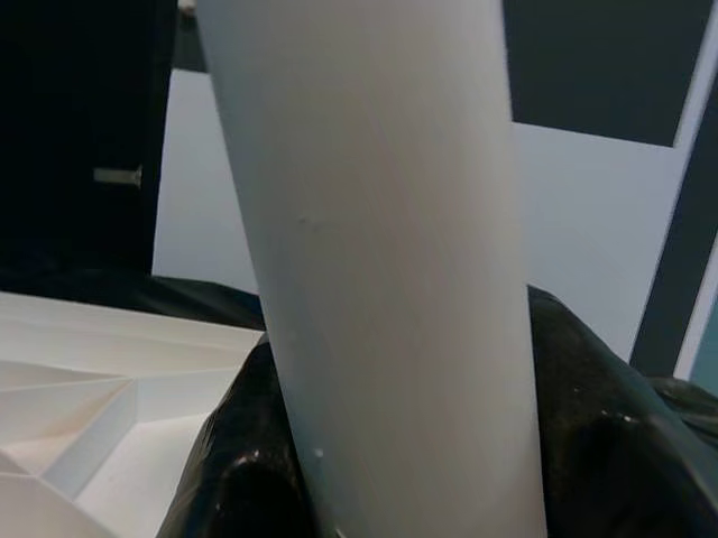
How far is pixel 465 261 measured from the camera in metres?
0.054

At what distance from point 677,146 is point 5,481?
0.767 meters

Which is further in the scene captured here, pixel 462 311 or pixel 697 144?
pixel 697 144

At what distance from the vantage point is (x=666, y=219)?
2.103ft

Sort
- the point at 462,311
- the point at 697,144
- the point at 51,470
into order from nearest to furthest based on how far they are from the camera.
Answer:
the point at 462,311, the point at 51,470, the point at 697,144

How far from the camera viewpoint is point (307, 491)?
6.0 cm

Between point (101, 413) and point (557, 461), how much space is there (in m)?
0.286

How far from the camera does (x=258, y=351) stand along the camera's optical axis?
0.072 metres

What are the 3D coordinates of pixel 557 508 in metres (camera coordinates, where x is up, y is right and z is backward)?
(-0.031, 0.025, -0.058)

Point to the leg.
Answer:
(380, 269)

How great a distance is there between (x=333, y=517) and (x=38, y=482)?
20.6 cm

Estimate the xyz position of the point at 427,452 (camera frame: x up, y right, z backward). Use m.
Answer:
(-0.023, 0.008, -0.054)

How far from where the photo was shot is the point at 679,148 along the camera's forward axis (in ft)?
2.033

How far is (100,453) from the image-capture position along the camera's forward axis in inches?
10.06

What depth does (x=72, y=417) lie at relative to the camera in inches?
10.84

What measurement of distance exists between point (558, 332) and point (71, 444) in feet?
0.872

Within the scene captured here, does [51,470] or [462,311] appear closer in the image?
[462,311]

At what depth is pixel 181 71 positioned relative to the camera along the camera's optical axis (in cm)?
69.4
